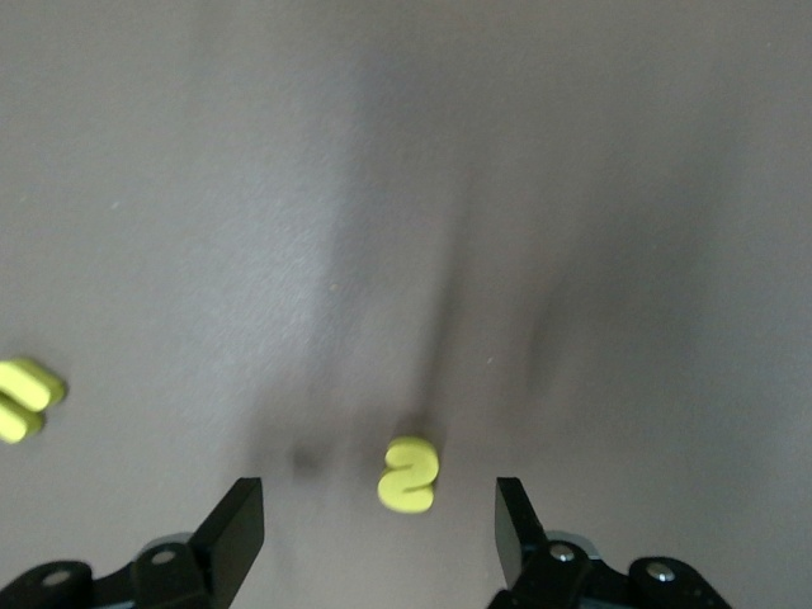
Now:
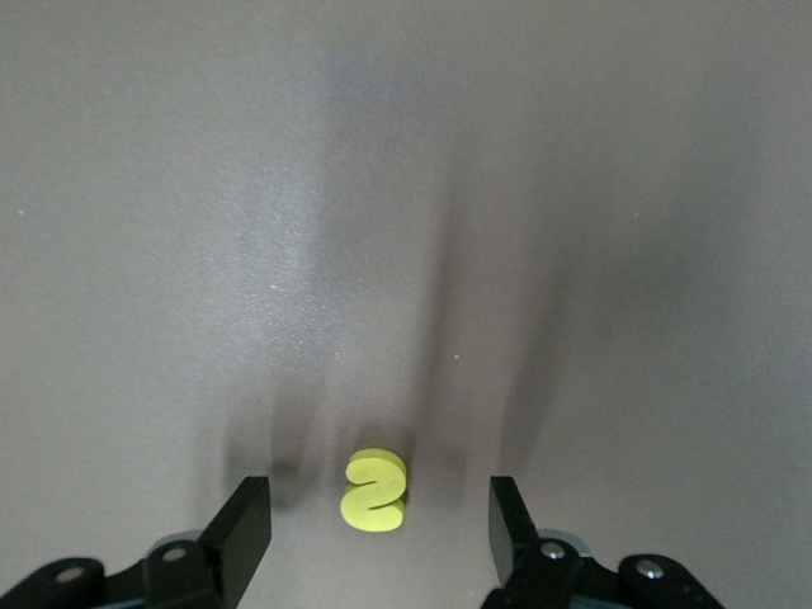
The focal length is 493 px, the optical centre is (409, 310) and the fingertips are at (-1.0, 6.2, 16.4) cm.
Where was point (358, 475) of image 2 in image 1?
[396, 459]
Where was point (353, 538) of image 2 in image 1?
[389, 517]
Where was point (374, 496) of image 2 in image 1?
[409, 479]
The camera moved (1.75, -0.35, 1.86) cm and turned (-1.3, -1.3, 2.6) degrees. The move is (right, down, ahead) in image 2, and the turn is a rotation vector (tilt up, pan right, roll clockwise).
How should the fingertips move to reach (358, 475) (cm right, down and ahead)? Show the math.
In image 1: (396, 459)
Lens distortion: small
Corrected for the turn = (396, 459) rotated by (1.3, 1.3, -2.6) degrees = (414, 447)
Shift in x = 414 - 358 = 56 px
Pixels from centre = 414 - 409 = 5 px
Depth = (focal length * move right - pixels from centre * move ahead) / shift = (493 * 1.75 - 5 * 1.86) / 56 = (862.75 - 9.3) / 56 = 853.45 / 56 = 15.2 cm
Right of the camera = (x - centre x) * depth / focal length = (358 - 409) * 15.2 / 493 = -1.6 cm
Down from the camera = (y - centre y) * depth / focal length = (475 - 310) * 15.2 / 493 = 5.1 cm
Offset = (right, down, depth) - fingertips = (-1.6, 5.1, 15.2) - (-1.0, 6.2, 16.4) = (-0.6, -1.1, -1.2) cm
Between the fingers? maybe
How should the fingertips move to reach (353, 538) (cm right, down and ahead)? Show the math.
In image 1: (389, 517)
Lens distortion: small
Corrected for the turn = (389, 517) rotated by (1.3, 1.3, -2.6) degrees = (409, 504)
Shift in x = 409 - 353 = 56 px
Pixels from centre = 409 - 409 = 0 px
Depth = (focal length * move right - pixels from centre * move ahead) / shift = (493 * 1.75 - 0 * 1.86) / 56 = (862.75 - 0) / 56 = 862.75 / 56 = 15.4 cm
Right of the camera = (x - centre x) * depth / focal length = (353 - 409) * 15.4 / 493 = -1.7 cm
Down from the camera = (y - centre y) * depth / focal length = (538 - 310) * 15.4 / 493 = 7.1 cm
Offset = (right, down, depth) - fingertips = (-1.7, 7.1, 15.4) - (-1.0, 6.2, 16.4) = (-0.7, 0.9, -1.0) cm
Between the fingers? yes
